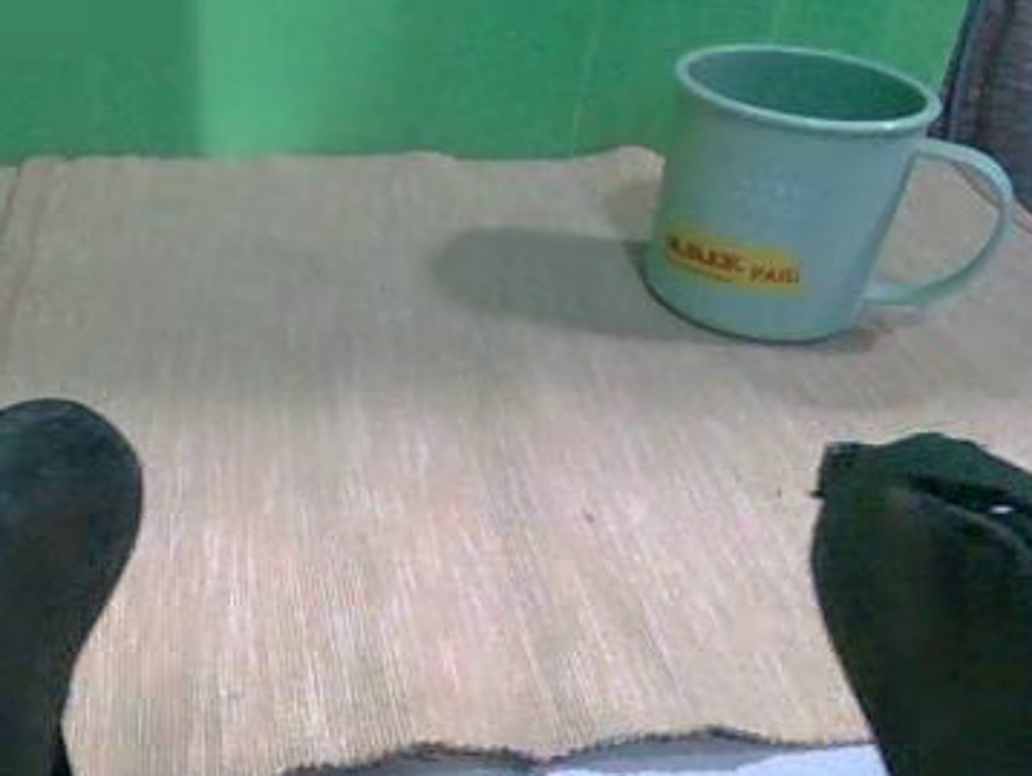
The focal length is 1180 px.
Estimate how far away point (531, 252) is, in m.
0.448
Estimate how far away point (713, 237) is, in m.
0.387
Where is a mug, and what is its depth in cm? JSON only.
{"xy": [799, 142], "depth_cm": 35.6}
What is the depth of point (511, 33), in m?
0.497
